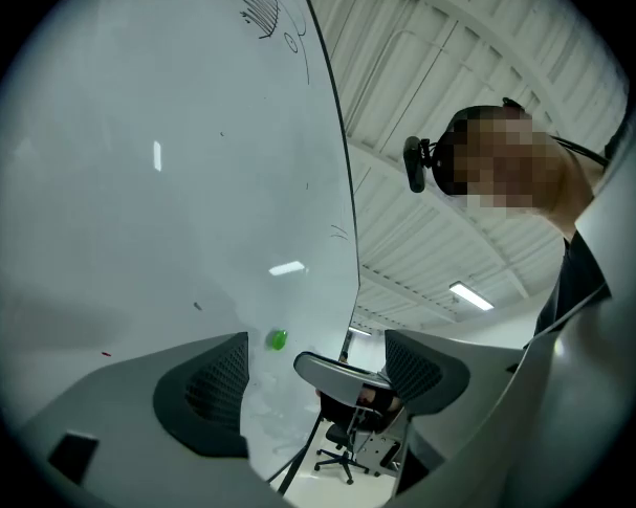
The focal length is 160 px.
How far does the camera sit from the magnet seen at [278, 340]?
[A] 37.0cm [B] 20.2cm [C] 11.1cm
[B]
Which one's nearer, pixel [349, 387] or pixel [347, 113]?
[A] pixel [347, 113] [B] pixel [349, 387]
[B]
The magnet seen at [278, 340] to pixel [347, 113], how far?
[A] 80.1cm [B] 119.4cm [C] 178.0cm [D] 265.4cm
[C]
Pixel [331, 329]: less than 75cm from camera?
[A] Yes [B] No
[A]
In terms of distance from the camera, does pixel [219, 214] exceed pixel [311, 264]?
[A] Yes [B] No
[B]
At what distance from the camera does pixel [202, 228] appear?
[A] 5.7cm [B] 10.8cm
[B]
Where along the depth axis is pixel [291, 333], counting from the camera?
[A] 25.3cm [B] 12.3cm
[A]
